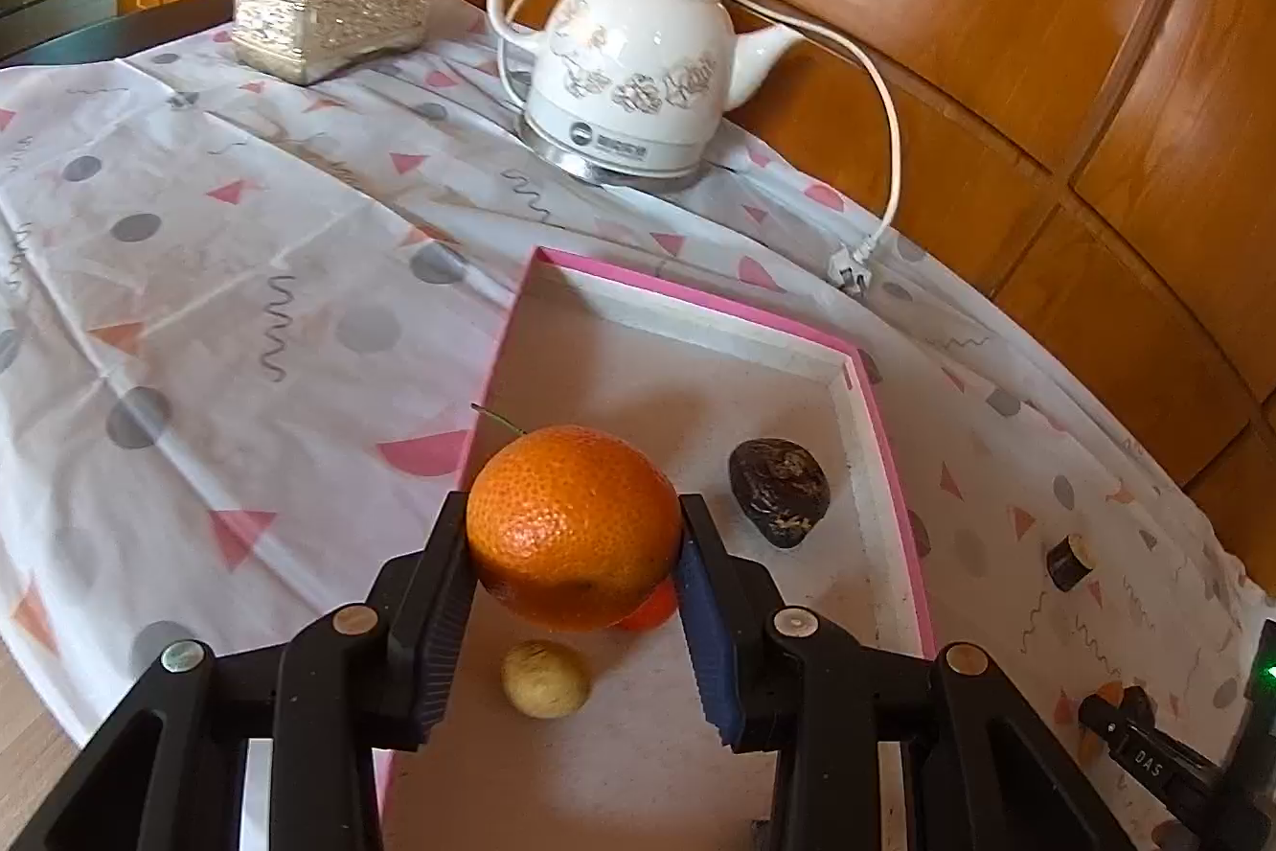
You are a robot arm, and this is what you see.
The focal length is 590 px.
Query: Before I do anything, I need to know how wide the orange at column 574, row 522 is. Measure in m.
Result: 0.037 m.
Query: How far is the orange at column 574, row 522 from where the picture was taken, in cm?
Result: 9.2 cm.
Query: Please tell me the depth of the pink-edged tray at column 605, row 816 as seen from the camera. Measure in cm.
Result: 14.0 cm.
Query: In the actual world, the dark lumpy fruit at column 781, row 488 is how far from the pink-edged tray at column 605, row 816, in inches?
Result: 5.6 in.
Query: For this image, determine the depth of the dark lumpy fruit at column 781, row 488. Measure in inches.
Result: 8.8 in.
